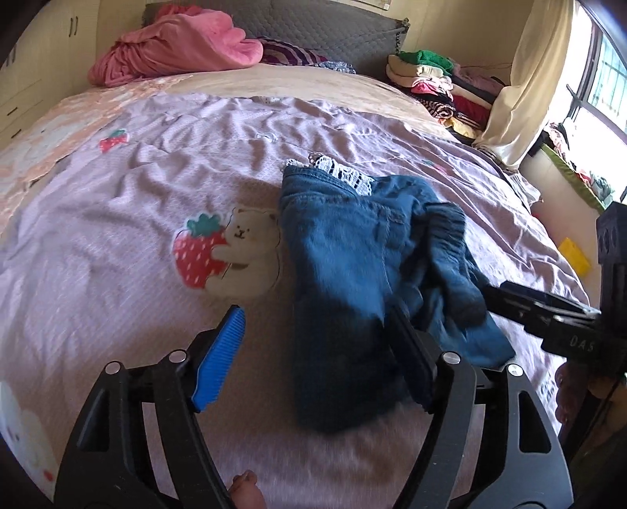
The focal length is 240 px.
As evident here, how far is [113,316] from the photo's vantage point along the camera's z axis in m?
0.12

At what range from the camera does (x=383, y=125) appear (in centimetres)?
48.0

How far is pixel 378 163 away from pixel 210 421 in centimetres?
34.4

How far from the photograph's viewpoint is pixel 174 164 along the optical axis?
0.22 metres

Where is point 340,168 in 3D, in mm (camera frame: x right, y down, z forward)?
(25, -73, 206)

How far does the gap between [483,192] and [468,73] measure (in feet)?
5.53

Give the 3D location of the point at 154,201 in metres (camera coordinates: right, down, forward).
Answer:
(-0.142, -0.043, 0.180)

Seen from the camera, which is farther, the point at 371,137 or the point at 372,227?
the point at 371,137

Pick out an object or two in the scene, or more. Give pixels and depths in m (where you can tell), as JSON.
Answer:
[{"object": "window", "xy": [604, 78]}, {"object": "blue pants", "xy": [353, 250], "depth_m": 0.137}, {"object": "pale curtain", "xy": [525, 86]}, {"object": "bedspread", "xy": [156, 188], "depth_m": 0.187}]

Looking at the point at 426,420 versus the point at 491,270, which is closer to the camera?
the point at 426,420

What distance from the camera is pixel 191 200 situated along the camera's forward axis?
19.0 cm

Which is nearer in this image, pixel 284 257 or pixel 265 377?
pixel 265 377

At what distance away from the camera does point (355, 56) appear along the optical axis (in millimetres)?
1364

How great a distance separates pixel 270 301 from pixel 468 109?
5.861 feet

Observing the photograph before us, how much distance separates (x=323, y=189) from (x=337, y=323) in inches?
3.80

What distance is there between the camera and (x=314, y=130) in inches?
13.91

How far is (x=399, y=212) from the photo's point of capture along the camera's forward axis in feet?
0.54

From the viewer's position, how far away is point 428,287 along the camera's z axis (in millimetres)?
136
